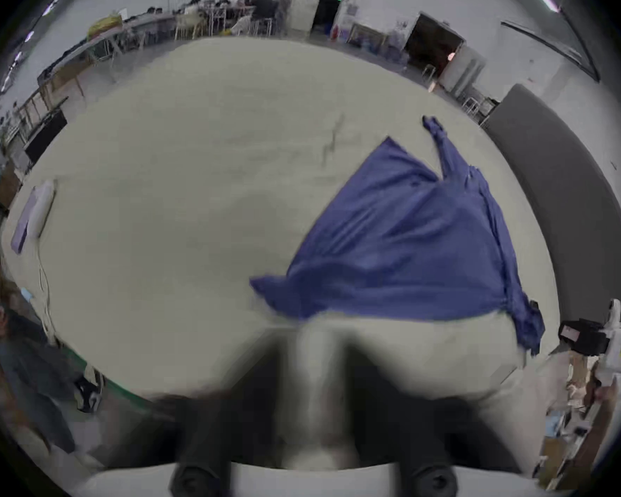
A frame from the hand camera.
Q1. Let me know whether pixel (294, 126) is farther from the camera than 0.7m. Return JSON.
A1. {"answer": false}

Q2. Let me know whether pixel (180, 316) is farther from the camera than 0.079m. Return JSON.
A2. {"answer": true}

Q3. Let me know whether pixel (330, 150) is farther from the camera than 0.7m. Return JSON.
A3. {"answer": false}

